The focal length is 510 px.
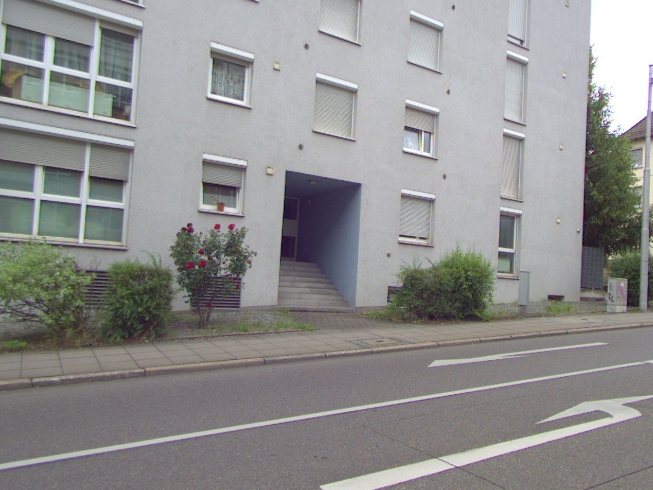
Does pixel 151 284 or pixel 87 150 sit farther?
pixel 87 150

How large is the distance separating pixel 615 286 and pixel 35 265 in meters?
16.6

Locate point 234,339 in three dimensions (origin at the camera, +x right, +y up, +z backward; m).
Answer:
(-1.71, -1.69, -9.42)

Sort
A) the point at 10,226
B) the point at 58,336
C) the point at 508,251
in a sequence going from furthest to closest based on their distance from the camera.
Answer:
the point at 508,251 > the point at 10,226 > the point at 58,336

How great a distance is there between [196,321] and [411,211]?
26.8 feet

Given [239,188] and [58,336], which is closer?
[58,336]

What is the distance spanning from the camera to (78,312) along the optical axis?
9317 mm

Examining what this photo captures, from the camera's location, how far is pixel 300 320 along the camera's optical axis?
11747 millimetres

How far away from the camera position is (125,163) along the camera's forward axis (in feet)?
39.0

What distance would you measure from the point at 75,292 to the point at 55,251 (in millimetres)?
772

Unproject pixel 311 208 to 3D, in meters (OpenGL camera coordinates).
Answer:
(-0.51, 1.20, -17.41)

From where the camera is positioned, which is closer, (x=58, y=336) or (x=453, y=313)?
(x=58, y=336)

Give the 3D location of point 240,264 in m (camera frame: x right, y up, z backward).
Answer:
(-1.83, -0.40, -10.78)

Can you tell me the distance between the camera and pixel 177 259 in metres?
10.8

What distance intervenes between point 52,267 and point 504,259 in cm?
1498

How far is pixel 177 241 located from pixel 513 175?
1299 cm

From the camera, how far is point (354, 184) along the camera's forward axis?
15208 millimetres

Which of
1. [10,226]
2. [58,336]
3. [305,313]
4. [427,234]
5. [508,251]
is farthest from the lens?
[508,251]

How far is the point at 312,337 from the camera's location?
9940mm

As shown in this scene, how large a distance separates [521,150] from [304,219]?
842 cm

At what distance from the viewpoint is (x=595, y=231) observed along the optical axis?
2157 centimetres

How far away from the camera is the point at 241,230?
13150 mm

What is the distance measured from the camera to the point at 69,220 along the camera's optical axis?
11.4 metres
